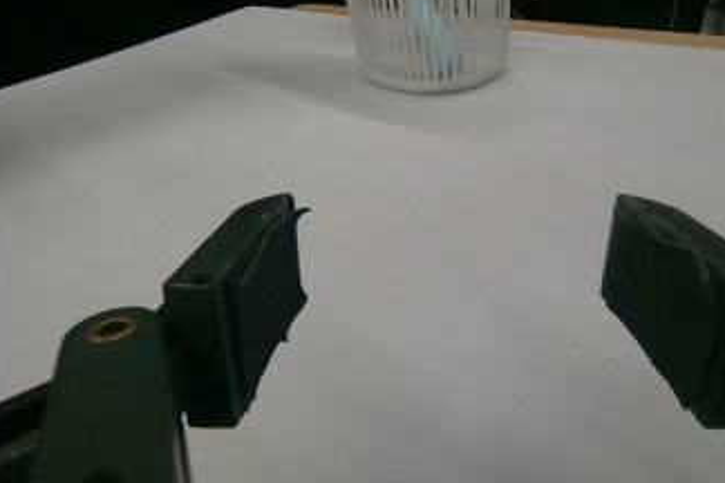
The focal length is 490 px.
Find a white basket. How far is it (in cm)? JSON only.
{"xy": [428, 3], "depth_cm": 32.2}
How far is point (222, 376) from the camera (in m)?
0.072
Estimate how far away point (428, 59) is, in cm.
34.5
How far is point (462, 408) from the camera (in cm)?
16.0
